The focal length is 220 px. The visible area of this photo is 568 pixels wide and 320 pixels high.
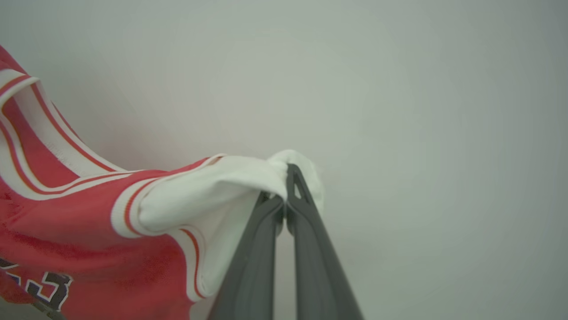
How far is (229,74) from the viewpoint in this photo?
263mm

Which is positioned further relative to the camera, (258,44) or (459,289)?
(459,289)

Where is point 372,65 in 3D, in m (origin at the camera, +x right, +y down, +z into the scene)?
(0.104, -0.109, 0.250)

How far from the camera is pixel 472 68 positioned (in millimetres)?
227

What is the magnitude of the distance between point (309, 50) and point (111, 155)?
324 mm

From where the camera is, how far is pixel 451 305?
29.3 cm

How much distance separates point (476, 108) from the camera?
0.775ft

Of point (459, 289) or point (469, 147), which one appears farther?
point (459, 289)

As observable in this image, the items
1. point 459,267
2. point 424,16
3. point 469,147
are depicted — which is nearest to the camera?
point 424,16

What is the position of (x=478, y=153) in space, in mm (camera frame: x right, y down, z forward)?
(231, -6, 249)

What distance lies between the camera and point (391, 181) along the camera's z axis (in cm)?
26.6

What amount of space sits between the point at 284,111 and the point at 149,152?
0.20 metres

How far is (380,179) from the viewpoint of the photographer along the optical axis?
267mm

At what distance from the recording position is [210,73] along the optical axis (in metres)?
0.26

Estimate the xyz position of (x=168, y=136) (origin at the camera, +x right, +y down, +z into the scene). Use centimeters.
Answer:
(-15.8, -3.0, 29.5)

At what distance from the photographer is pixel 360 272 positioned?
30.3 cm

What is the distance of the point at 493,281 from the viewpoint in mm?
274

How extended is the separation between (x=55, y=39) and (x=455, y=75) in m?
0.52

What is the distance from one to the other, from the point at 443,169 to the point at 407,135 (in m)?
0.06

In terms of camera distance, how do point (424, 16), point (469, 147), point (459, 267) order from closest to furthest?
point (424, 16)
point (469, 147)
point (459, 267)

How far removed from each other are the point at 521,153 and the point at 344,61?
231 mm

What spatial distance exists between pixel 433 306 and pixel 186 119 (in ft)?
1.42
